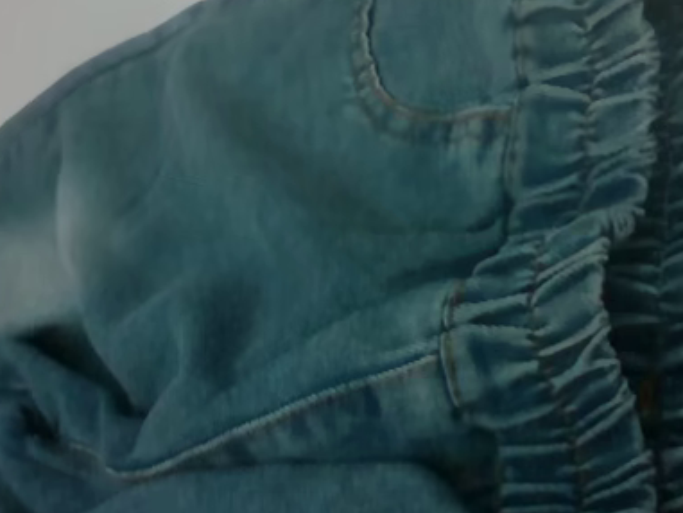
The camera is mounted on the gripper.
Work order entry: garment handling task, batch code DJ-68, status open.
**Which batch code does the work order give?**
The work order gives the batch code DJ-68.

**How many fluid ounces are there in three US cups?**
Three US cups hold 24 US fluid ounces.

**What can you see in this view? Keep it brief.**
Blue denim garment, pale background

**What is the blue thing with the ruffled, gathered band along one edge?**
A denim garment

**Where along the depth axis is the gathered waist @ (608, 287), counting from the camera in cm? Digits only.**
24.2

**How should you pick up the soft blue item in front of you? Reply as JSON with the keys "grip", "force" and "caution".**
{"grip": "pinch a fold of the fabric", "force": "gentle but firm", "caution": "lift slowly, as the cloth will sag and the gathered band may stretch"}

